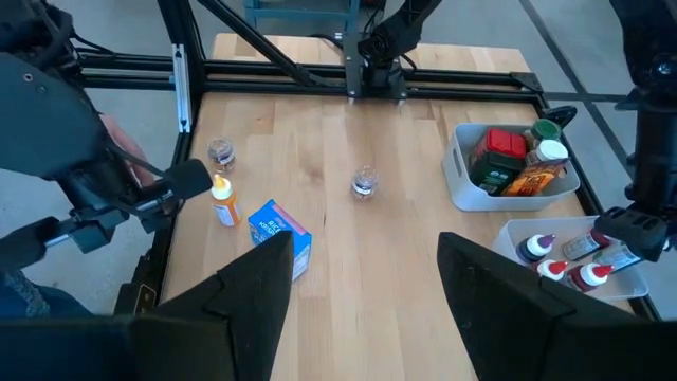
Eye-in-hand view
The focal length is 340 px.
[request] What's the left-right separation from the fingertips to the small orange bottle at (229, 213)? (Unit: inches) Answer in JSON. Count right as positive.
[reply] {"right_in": -6.8}
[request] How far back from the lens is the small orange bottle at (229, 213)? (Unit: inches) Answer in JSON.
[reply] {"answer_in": 20.1}
